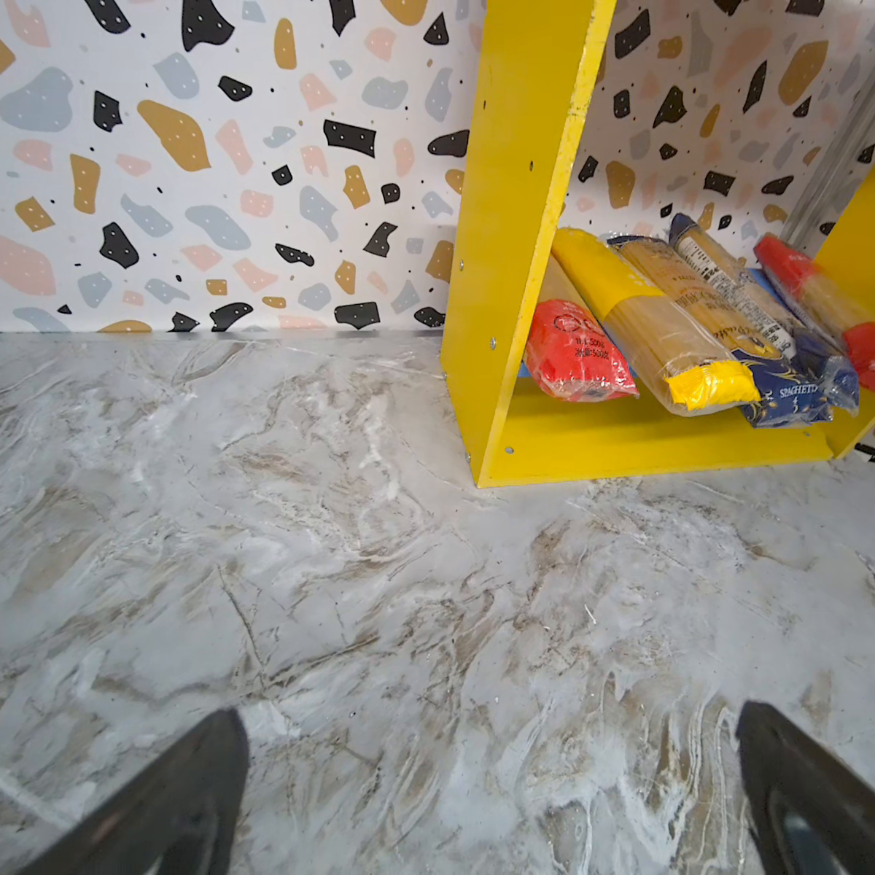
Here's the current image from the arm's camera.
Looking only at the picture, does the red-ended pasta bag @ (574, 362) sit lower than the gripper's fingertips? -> no
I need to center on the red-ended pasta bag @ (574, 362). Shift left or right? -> right
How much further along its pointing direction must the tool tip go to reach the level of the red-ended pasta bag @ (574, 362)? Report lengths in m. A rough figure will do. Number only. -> 0.28
